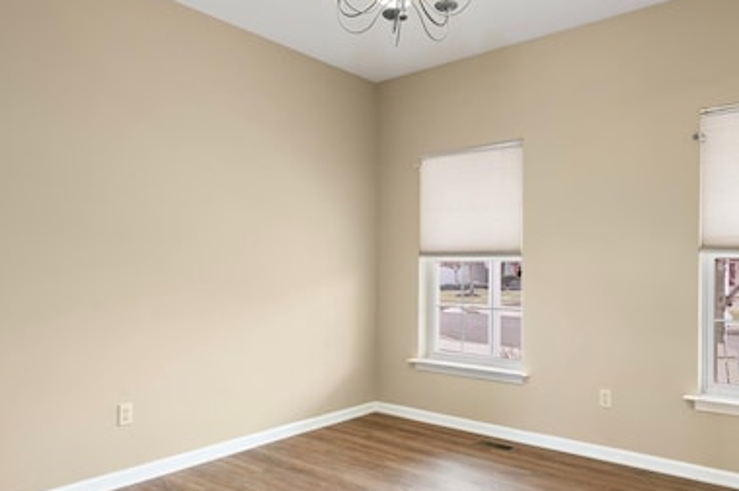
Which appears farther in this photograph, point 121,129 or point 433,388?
point 433,388

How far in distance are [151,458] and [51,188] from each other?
1.67 meters

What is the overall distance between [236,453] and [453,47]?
10.7ft

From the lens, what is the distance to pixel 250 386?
4.04 metres

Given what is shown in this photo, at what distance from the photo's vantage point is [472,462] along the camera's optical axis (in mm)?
3610

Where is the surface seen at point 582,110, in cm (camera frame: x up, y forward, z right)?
(90, 383, 144)

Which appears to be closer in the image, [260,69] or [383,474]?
[383,474]

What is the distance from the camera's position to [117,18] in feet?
11.3

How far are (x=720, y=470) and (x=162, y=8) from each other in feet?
14.1

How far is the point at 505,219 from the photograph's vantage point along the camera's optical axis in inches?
167

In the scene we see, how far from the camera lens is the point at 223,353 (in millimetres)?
3884

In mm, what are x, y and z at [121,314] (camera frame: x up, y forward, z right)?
(-410, 3397, -1431)

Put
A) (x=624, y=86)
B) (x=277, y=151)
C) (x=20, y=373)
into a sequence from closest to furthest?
1. (x=20, y=373)
2. (x=624, y=86)
3. (x=277, y=151)

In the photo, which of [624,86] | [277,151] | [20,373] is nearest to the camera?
[20,373]

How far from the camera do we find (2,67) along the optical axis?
9.87 feet

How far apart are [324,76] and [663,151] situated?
8.45 ft

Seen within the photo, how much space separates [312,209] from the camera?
14.8 ft

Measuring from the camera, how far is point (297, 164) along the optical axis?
441 cm

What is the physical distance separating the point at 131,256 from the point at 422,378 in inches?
95.6

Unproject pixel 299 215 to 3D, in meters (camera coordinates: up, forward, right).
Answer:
(0.22, 4.41, -0.52)

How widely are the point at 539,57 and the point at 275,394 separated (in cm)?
307

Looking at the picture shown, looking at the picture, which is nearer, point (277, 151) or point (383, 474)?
point (383, 474)

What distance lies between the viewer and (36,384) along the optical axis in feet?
9.99
